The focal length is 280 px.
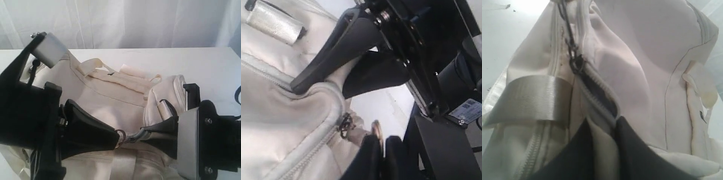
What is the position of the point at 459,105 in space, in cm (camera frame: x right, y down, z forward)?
(16.0, 2.6, 44.6)

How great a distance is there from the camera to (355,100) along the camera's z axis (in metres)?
0.45

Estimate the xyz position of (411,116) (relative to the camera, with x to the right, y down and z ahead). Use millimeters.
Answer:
(85, 45, 467)

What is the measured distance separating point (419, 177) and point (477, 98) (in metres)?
0.37

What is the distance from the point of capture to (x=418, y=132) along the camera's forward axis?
0.46 metres

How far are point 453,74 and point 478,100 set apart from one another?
58mm

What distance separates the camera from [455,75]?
413 mm

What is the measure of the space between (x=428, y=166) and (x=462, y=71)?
0.17 metres

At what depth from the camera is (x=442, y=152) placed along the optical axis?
47.3 centimetres

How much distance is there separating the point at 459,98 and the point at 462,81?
0.04m

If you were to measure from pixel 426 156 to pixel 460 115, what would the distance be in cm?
9.0

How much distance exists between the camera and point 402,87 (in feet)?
1.63

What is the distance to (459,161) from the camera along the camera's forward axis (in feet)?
1.60

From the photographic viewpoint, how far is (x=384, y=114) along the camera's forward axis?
0.45 metres

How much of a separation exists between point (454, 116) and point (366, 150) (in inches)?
16.01

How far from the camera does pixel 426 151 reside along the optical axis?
46.1cm

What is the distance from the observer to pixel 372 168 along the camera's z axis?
0.09 m

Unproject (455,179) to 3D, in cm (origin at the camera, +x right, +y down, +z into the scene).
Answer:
(16.3, 15.5, 48.1)
